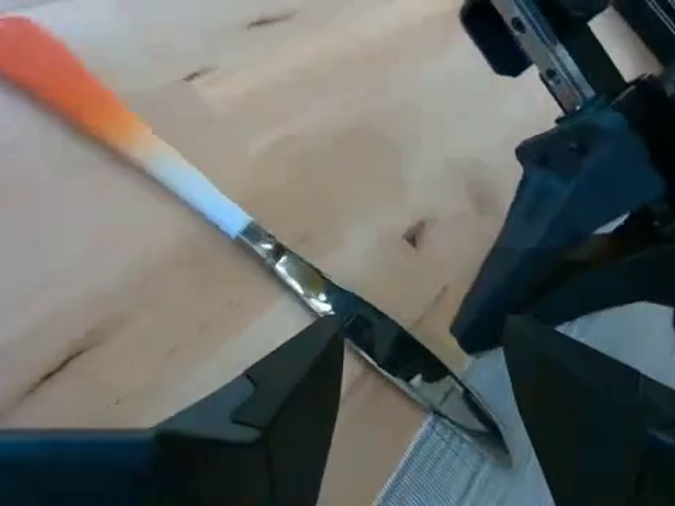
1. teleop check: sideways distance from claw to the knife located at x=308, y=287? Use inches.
left 1.4 inches
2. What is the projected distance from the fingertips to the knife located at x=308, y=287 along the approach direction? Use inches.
2.0 inches
